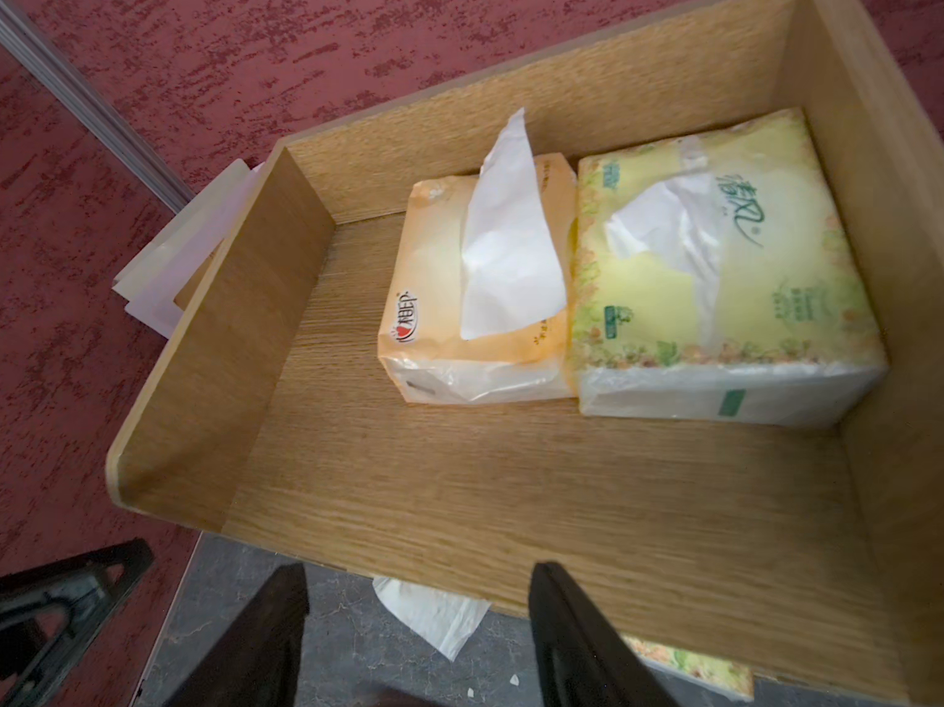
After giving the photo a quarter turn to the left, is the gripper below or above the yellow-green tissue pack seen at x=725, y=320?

below

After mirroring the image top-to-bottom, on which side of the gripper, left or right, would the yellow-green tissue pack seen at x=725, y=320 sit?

right

